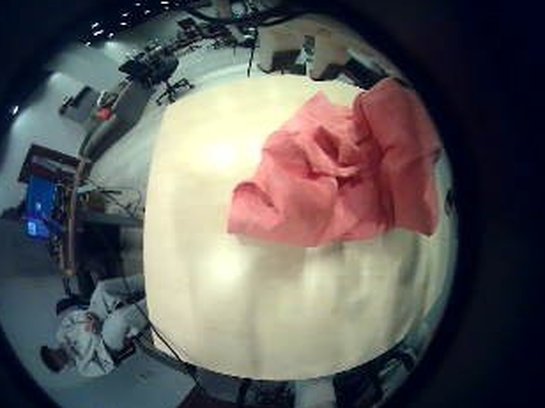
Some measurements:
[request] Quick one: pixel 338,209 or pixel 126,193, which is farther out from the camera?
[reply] pixel 126,193
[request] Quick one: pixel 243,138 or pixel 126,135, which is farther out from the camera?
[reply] pixel 126,135
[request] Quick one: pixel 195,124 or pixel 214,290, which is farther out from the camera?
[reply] pixel 195,124
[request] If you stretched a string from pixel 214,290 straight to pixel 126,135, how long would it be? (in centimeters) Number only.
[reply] 314.7
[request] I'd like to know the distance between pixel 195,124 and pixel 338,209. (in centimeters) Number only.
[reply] 34.7
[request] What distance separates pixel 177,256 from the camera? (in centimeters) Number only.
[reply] 18.8
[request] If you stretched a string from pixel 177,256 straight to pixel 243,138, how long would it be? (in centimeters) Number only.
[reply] 26.7
